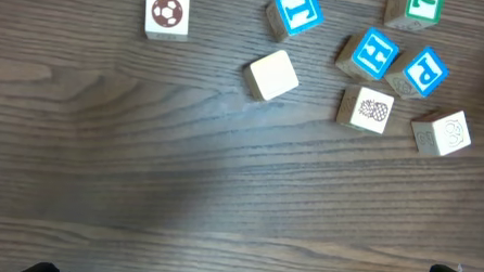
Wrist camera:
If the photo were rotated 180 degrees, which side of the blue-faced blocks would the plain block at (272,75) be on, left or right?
right
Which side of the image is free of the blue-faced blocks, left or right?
left
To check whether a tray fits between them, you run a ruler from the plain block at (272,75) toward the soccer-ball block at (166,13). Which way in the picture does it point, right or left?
left
